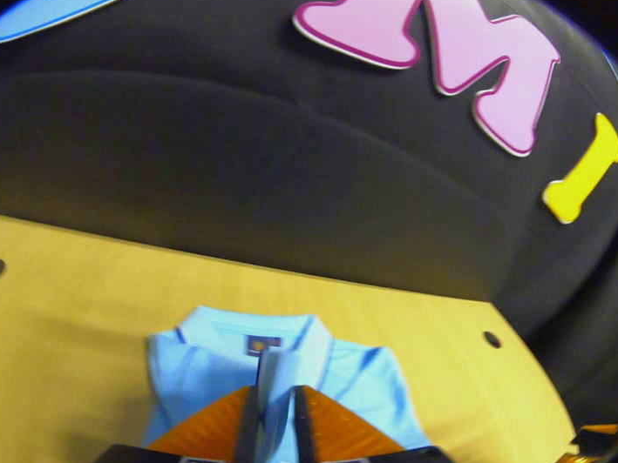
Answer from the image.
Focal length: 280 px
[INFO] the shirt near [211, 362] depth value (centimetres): 20.8
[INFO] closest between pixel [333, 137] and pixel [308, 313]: pixel [333, 137]
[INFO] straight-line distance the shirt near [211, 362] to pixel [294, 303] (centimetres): 14.3
